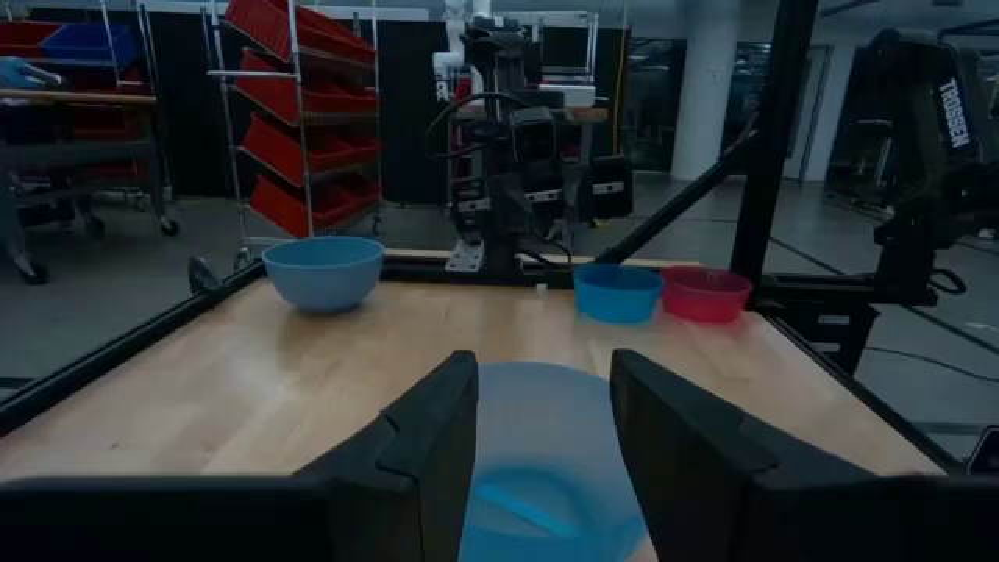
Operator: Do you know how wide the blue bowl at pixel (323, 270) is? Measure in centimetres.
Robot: Around 12.8 cm
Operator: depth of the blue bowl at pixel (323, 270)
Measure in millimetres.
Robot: Around 594 mm
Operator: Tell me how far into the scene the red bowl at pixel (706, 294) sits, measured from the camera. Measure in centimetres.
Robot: Around 63.7 cm
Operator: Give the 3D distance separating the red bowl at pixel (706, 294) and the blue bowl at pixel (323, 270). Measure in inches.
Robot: Around 18.5 in
